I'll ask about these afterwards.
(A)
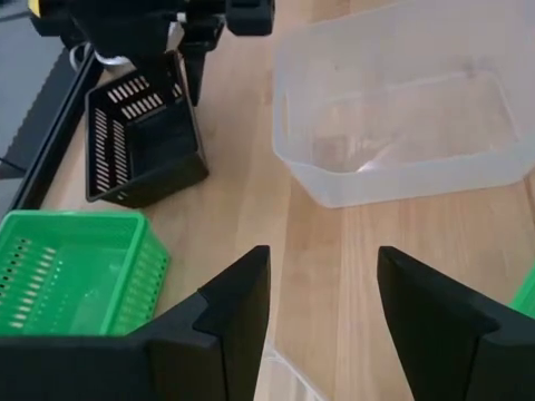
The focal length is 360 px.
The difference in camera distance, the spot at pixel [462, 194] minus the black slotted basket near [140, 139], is -0.158 m.
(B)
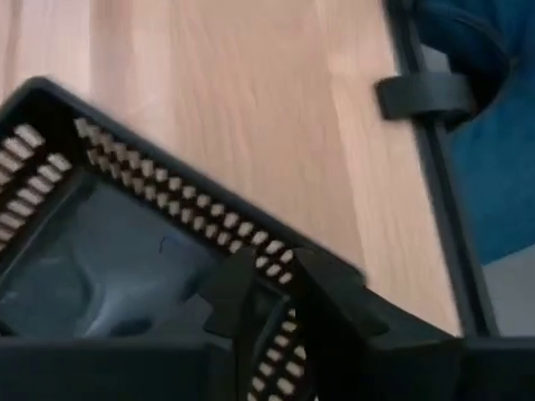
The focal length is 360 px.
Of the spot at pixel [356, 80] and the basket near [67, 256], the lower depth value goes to the basket near [67, 256].
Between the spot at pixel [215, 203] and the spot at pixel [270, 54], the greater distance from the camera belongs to the spot at pixel [270, 54].
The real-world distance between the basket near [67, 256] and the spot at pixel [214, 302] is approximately 0.143 m.
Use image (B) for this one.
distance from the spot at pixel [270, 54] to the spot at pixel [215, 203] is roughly 0.128 m
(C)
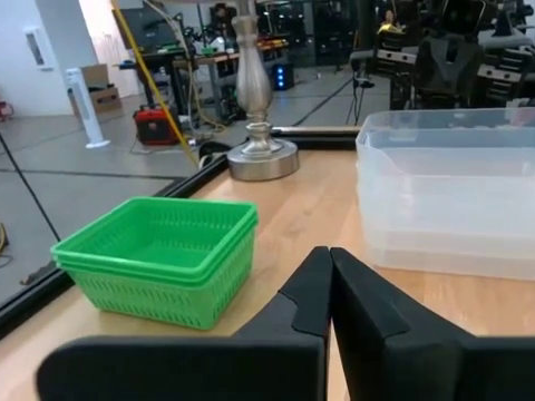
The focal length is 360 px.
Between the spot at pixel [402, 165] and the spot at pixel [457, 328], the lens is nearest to the spot at pixel [457, 328].
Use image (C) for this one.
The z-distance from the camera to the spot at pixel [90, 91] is 4.841 m.
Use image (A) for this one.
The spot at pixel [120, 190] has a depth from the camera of 0.329 m.
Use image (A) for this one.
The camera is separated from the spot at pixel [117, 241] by 0.343 m.
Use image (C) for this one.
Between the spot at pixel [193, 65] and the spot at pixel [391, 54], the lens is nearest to the spot at pixel [391, 54].
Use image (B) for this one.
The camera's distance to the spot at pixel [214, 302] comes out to 0.069 m.
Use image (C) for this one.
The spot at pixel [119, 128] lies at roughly 5.189 m from the camera.
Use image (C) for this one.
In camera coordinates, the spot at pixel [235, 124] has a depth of 4.841 m.
